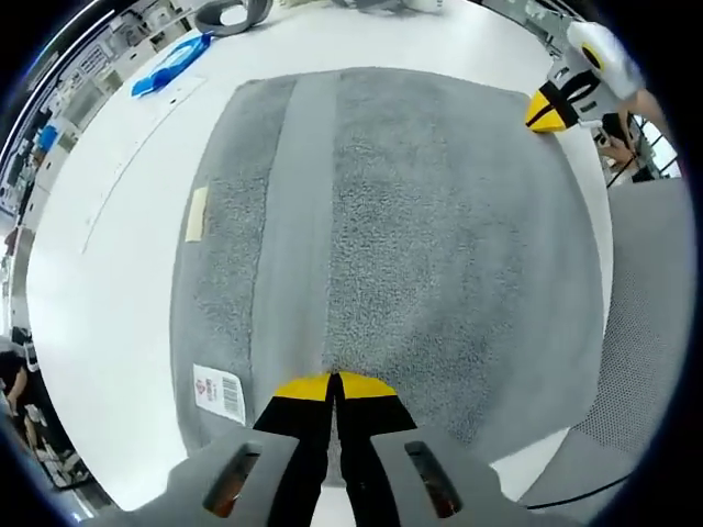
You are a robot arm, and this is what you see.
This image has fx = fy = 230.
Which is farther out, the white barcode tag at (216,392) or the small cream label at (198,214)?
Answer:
the small cream label
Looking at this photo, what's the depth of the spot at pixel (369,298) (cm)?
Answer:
Close to 12.0 centimeters.
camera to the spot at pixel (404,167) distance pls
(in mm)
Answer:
Depth: 128 millimeters.
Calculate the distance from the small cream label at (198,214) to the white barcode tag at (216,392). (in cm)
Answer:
Estimated: 12.4 centimeters.
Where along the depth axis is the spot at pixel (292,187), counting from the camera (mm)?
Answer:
It's 138 millimeters away.
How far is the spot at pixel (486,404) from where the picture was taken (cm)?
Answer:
I'd estimate 9.9 centimeters.
